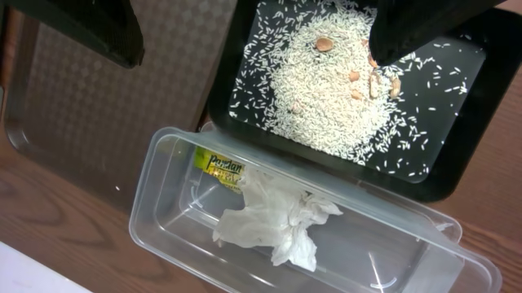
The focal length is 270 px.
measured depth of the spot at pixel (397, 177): 0.31 metres
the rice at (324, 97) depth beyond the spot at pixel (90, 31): 0.24 metres
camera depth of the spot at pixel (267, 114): 0.33 metres
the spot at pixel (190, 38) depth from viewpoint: 0.33 metres
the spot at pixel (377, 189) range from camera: 0.31 metres
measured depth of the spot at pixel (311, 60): 0.31 metres
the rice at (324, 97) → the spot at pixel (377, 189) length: 0.12 metres
